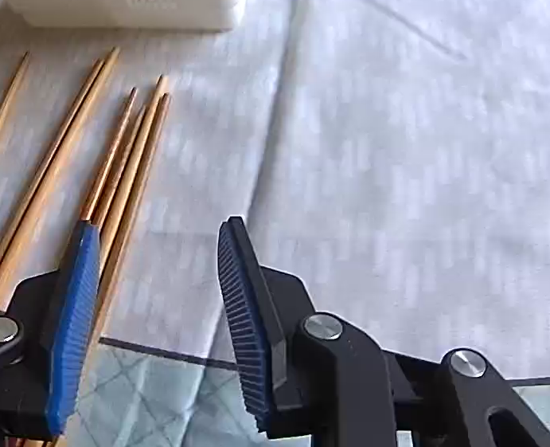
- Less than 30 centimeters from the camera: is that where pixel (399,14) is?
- Yes.
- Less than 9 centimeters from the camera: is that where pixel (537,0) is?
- No.
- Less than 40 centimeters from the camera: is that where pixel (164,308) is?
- Yes.
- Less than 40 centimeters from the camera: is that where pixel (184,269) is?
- Yes.
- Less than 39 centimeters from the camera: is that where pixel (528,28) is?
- Yes.
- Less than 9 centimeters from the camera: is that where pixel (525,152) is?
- No.
